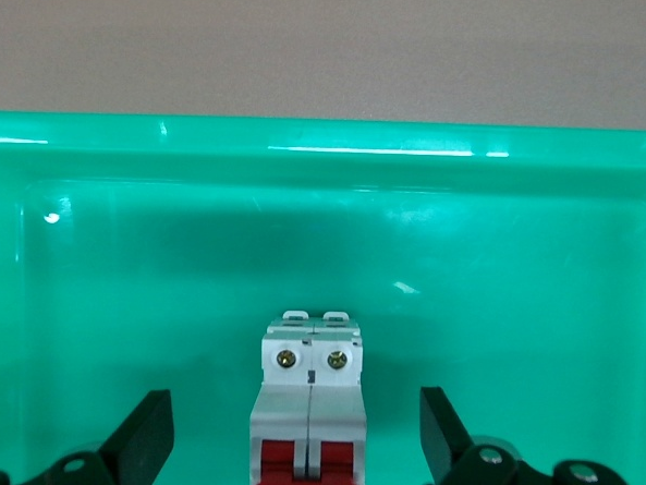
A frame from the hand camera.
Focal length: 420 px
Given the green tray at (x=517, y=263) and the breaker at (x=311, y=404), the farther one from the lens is the green tray.
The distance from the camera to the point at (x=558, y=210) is 18.4 cm.
